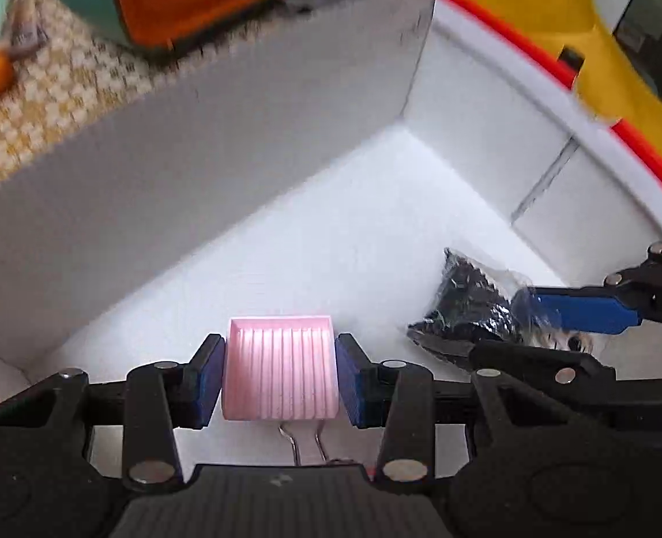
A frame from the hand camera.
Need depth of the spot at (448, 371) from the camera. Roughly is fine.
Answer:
About 8 inches.
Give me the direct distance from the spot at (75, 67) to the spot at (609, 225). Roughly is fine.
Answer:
About 15 inches.
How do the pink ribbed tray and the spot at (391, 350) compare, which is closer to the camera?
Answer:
The pink ribbed tray.
